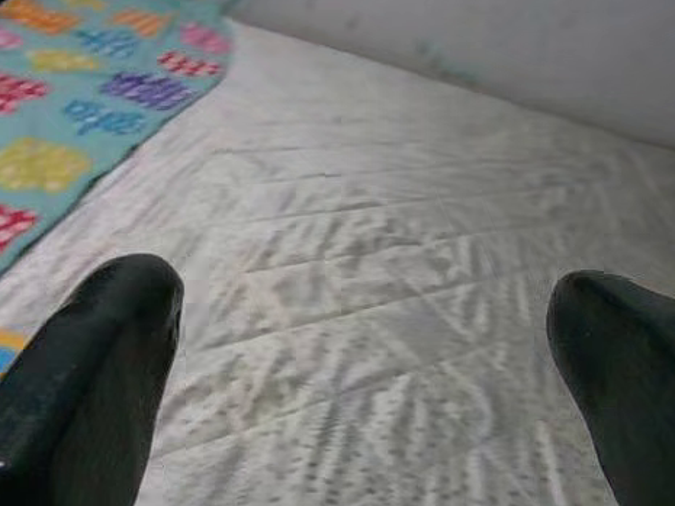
**Question:** Estimate how far from the lens the surface at (481, 225) is.
(A) 1541 mm (B) 2612 mm (C) 910 mm (D) 4428 mm
**Answer:** C

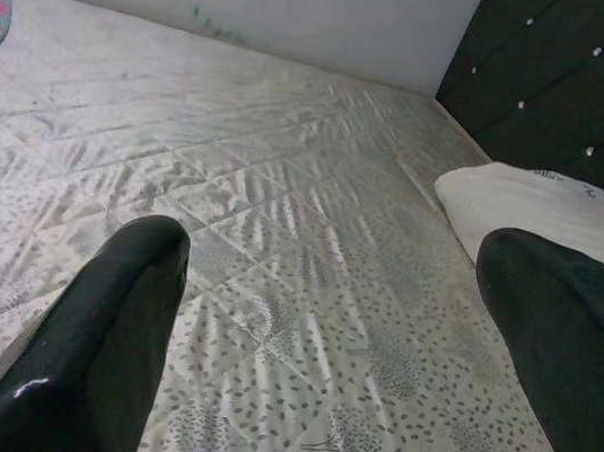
**Question:** Estimate how far from the lens the surface at (566, 40) is.
(A) 1741 mm (B) 1093 mm (C) 2773 mm
**Answer:** B

